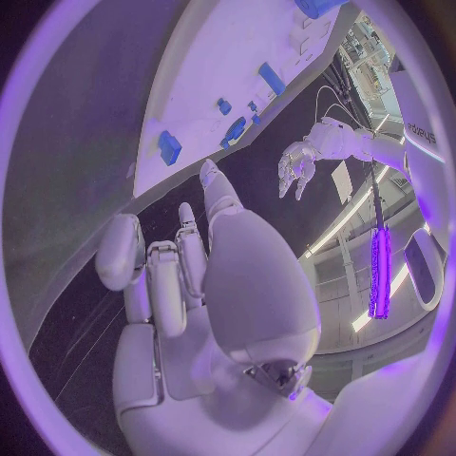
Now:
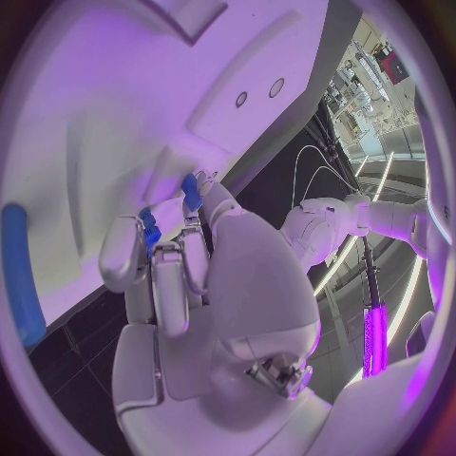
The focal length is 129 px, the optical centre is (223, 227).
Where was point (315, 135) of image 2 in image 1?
[332, 80]
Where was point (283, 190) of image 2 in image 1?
[304, 124]
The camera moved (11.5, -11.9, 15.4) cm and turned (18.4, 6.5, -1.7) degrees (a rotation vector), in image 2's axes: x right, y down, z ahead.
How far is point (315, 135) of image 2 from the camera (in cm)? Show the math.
Match in image 1: (332, 80)
Lens distortion: too large to triangulate
Depth by eye ~ 50.2 cm
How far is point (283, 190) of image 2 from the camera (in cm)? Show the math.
Match in image 1: (304, 124)
Lens distortion: too large to triangulate
Depth by eye ~ 70.3 cm
